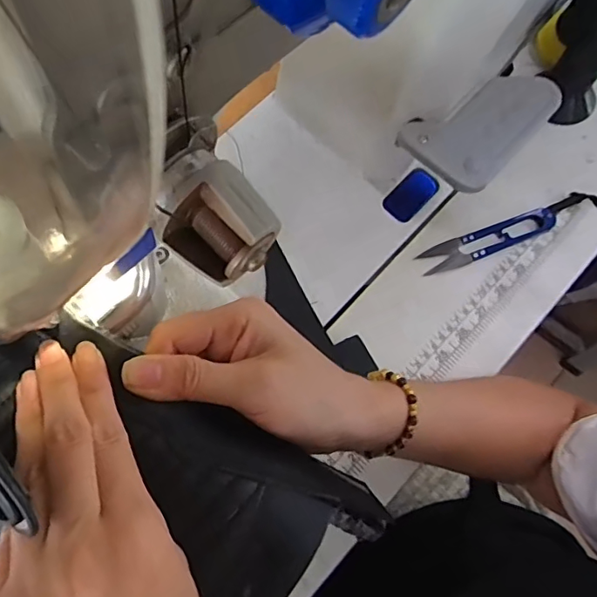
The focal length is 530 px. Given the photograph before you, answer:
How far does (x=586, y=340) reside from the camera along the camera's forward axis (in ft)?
4.471

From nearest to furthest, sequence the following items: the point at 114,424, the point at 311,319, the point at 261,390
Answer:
1. the point at 114,424
2. the point at 261,390
3. the point at 311,319

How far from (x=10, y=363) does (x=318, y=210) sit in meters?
0.299

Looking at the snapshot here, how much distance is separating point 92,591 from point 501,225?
43.0cm

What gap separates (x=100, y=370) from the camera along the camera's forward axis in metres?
0.212

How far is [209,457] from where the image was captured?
0.723ft

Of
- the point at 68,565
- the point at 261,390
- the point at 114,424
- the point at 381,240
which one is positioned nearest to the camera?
the point at 68,565

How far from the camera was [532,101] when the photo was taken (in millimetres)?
404

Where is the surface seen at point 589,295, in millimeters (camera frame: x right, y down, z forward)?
(470, -6, 911)

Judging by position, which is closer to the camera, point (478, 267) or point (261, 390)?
point (261, 390)

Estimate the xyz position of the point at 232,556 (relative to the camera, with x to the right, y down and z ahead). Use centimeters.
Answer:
(-2.6, 10.1, 20.5)

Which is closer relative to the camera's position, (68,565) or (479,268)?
(68,565)

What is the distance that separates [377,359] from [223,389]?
0.227 meters

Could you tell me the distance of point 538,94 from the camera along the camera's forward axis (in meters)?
0.406

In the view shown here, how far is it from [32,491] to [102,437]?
2.9 cm

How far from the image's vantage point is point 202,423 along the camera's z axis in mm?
228

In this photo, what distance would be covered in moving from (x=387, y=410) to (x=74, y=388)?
149 millimetres

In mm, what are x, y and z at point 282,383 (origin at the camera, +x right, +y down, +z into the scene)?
(-7, 36, 225)

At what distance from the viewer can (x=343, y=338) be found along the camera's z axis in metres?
0.429

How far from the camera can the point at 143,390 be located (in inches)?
8.50

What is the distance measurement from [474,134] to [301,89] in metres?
0.150

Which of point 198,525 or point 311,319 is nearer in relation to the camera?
point 198,525

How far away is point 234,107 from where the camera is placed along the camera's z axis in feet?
1.638
